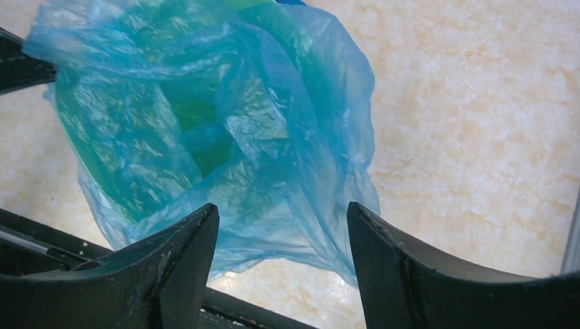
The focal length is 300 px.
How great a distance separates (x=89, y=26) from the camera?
0.772 ft

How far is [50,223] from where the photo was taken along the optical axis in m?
0.488

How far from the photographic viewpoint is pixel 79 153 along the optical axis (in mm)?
238

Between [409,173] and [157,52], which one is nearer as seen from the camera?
[157,52]

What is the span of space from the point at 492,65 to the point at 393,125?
0.697 ft

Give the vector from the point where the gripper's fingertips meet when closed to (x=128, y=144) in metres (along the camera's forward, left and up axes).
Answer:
(0.088, 0.127, 0.038)

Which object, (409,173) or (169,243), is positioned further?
(409,173)

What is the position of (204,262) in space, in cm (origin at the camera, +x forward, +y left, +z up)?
(12.3, 3.6, -4.0)

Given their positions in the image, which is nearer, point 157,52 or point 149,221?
point 149,221

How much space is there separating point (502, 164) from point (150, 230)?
0.546m

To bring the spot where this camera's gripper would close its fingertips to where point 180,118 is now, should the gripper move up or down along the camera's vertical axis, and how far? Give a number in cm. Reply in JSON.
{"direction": "up", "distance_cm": 6.1}

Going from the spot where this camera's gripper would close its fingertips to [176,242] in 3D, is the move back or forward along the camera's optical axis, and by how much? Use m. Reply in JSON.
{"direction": "back", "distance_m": 0.056}

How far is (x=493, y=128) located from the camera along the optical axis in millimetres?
507

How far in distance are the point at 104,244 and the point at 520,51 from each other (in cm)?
79.6

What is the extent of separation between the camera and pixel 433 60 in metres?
0.521

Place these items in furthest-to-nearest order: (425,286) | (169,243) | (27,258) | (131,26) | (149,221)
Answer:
1. (27,258)
2. (131,26)
3. (149,221)
4. (169,243)
5. (425,286)

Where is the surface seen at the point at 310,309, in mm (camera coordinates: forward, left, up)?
(473, -33, -229)

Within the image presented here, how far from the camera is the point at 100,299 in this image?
5.5cm

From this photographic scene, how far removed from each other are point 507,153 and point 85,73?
0.603m

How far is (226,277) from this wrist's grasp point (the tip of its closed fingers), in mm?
379

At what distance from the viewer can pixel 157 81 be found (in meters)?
0.242

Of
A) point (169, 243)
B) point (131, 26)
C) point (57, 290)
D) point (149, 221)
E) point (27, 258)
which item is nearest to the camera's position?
point (57, 290)

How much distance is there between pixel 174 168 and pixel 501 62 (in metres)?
0.580

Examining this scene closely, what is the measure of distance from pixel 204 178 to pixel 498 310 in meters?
0.204

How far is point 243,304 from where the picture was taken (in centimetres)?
47.3

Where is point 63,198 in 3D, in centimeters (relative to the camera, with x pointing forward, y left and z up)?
(49.3, 38.2, -5.4)

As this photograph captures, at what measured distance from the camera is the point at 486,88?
1.691 ft
